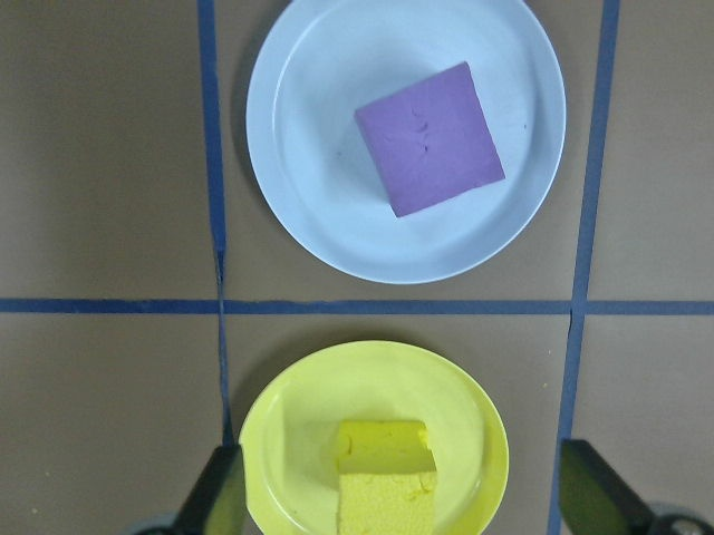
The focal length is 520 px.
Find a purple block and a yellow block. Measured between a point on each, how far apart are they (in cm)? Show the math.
Purple block: at (428, 139), depth ~ 26.8 cm
Yellow block: at (385, 474), depth ~ 31.4 cm
Gap across the image ~ 19.4 cm
Depth gap = 31.4 - 26.8 = 4.6 cm
Straight-line distance = sqrt(gap across the image**2 + depth gap**2) = sqrt(19.4**2 + 4.6**2) = 19.9 cm
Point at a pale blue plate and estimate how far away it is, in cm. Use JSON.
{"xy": [324, 133], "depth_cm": 32.1}
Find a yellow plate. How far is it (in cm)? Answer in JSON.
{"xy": [289, 412], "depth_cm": 37.0}
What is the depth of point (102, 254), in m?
0.34
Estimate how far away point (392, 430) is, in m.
0.36
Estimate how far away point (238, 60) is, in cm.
31.4
